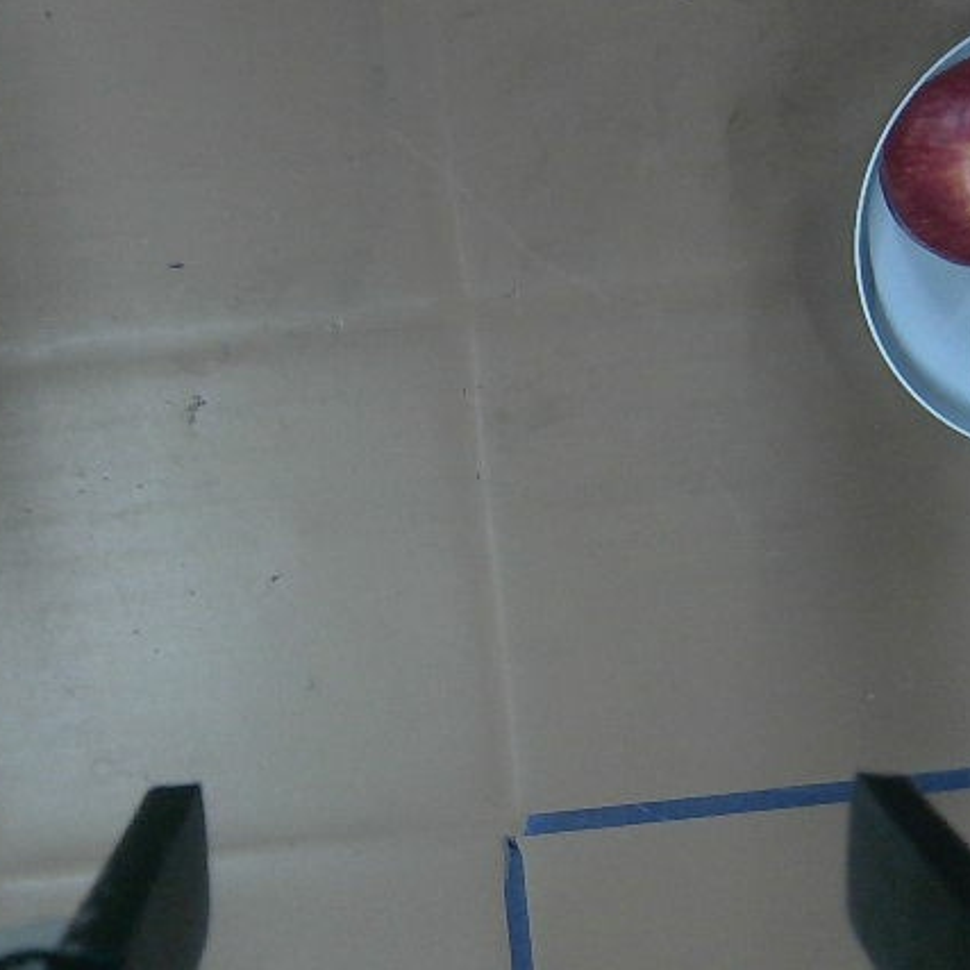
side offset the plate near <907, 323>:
18 cm to the right
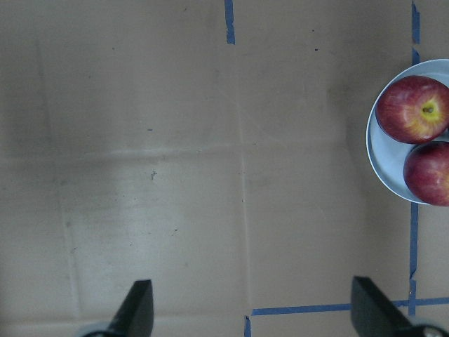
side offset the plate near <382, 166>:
19 cm to the right
